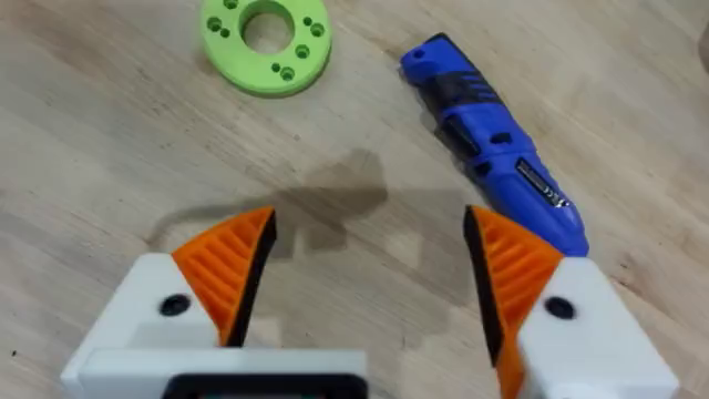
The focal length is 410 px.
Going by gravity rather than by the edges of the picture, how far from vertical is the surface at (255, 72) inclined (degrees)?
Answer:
89
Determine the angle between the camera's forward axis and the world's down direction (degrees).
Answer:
10
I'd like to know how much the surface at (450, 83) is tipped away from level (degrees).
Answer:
12
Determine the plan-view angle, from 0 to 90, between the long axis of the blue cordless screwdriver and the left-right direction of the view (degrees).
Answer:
54
